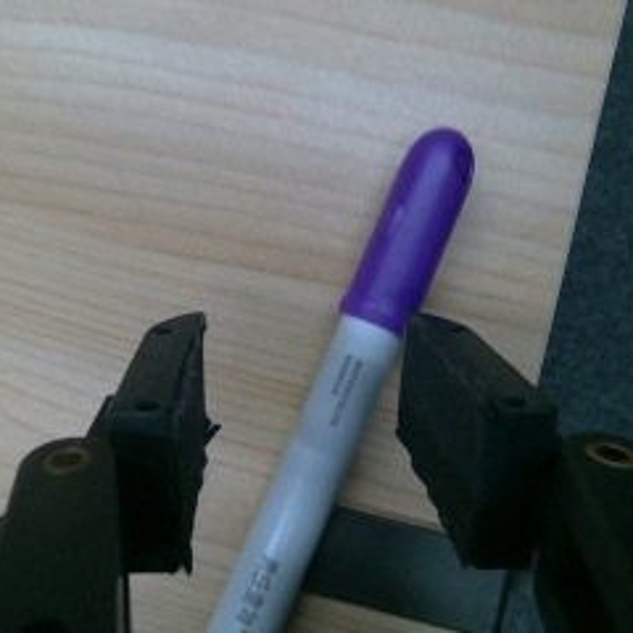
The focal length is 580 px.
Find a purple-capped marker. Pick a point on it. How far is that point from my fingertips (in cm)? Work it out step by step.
Where the fingertips would meet: pixel (300, 349), depth ≈ 11.2 cm
Purple-capped marker: pixel (357, 396), depth ≈ 12.9 cm
Forward = object depth - fingertip depth = 12.9 - 11.2 = 1.7 cm
Right of the fingertips ≈ 1.4 cm
Down from the fingertips ≈ 1.2 cm
Straight-line distance = √(forward² + right² + down²) = √(1.7² + 1.4² + 1.2²) = 2.5 cm
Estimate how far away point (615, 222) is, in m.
0.775
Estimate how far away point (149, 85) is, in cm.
14.6
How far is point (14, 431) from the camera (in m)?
0.141
